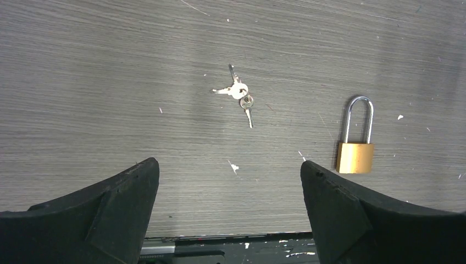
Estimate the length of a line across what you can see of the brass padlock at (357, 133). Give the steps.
Real span: about 11.5 cm
Edge pixels: (352, 173), (363, 96)
Apparent span = sqrt((363 - 352)^2 + (173 - 96)^2) = 78 px
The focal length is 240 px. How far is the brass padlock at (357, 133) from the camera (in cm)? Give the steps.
Depth = focal length * real span / apparent span = 240 * 11.5 / 78 = 35.4 cm
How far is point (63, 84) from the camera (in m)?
0.261
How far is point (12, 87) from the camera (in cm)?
25.0
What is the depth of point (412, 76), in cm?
36.8
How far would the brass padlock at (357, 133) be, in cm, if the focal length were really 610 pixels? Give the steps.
Depth = focal length * real span / apparent span = 610 * 11.5 / 78 = 89.9 cm
